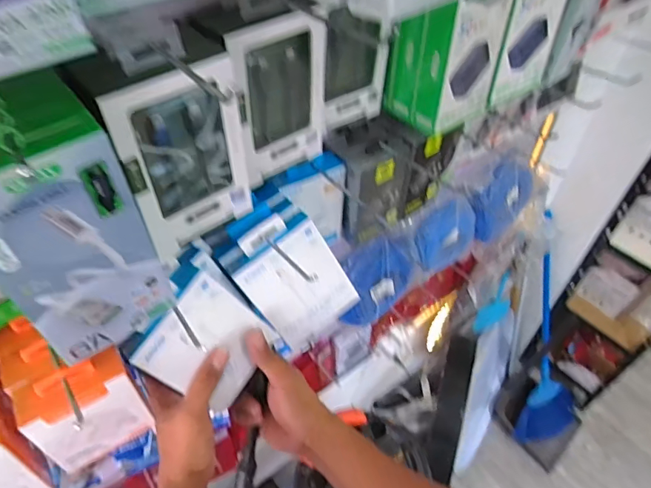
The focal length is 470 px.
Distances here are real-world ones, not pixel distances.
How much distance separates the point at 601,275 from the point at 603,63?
72.8 centimetres

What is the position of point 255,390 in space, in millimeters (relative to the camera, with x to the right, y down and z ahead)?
(-76, 159, 516)

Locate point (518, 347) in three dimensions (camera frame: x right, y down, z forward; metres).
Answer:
(0.731, 0.393, 1.808)

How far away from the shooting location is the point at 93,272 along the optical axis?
0.317 metres

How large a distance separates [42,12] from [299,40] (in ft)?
0.793

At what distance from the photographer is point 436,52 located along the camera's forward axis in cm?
47.9

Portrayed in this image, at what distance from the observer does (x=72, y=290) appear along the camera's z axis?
1.031 feet

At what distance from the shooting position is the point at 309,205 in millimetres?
585

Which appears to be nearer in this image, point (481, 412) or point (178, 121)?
point (178, 121)

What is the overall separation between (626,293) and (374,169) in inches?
50.82

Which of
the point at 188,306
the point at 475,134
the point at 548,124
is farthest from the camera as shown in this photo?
the point at 548,124

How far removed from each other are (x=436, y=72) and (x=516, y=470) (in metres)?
1.678

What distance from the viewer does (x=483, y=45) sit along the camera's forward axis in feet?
1.639

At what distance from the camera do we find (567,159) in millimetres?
1269

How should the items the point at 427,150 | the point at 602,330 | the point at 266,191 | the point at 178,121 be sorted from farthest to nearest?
the point at 602,330 > the point at 427,150 > the point at 266,191 > the point at 178,121

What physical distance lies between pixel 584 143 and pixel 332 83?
0.956 meters

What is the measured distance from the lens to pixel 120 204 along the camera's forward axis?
30.3 cm

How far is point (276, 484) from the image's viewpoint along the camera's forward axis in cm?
129.5

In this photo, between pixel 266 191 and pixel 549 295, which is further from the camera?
pixel 549 295

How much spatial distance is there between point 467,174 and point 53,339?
0.696m

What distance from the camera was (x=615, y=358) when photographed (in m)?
1.737

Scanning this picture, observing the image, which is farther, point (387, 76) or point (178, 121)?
point (387, 76)

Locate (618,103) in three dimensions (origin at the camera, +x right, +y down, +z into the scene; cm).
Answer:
(66.0, -31.7, 105.8)
